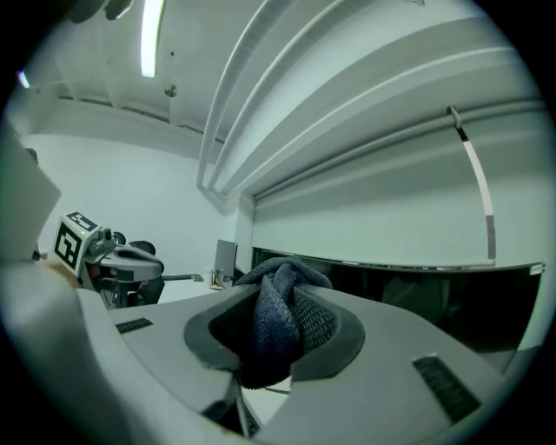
which is nearer, the point at (375, 116) or the point at (291, 202)
Answer:
the point at (375, 116)
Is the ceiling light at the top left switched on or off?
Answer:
The ceiling light is switched on.
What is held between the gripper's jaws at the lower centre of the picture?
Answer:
It is a dark blue cloth.
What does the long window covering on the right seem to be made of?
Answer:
It seems to be made of a pale fabric.
What depth does the camera see the point seen at (226, 256) at (cm)?
Answer:
about 96 centimetres
Which is further into the scene, the point at (189, 111) or the point at (183, 295)?
Answer:
the point at (189, 111)
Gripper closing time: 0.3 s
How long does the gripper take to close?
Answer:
0.3 s
